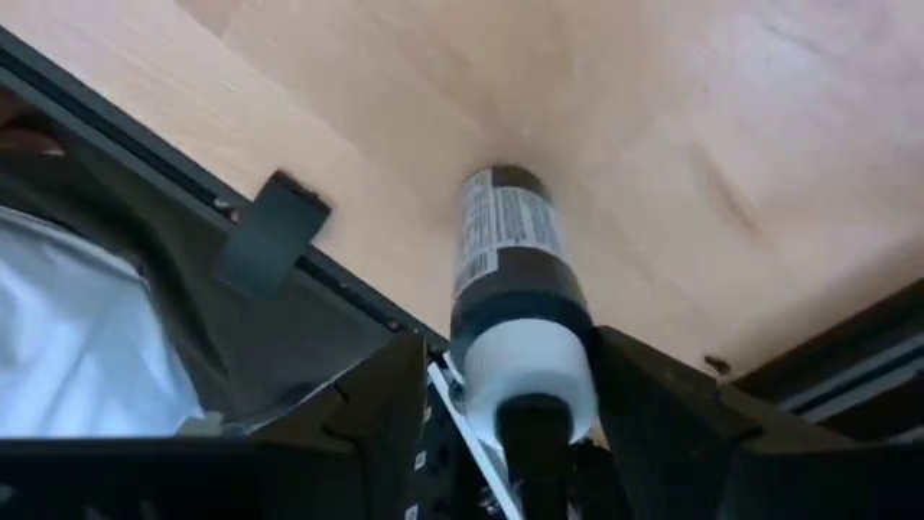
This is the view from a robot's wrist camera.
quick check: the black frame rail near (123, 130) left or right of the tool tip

Left.

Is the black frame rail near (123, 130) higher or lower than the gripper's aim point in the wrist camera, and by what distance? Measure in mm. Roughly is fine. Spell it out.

Up forty-one millimetres.

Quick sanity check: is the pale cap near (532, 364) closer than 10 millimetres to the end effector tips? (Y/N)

N.

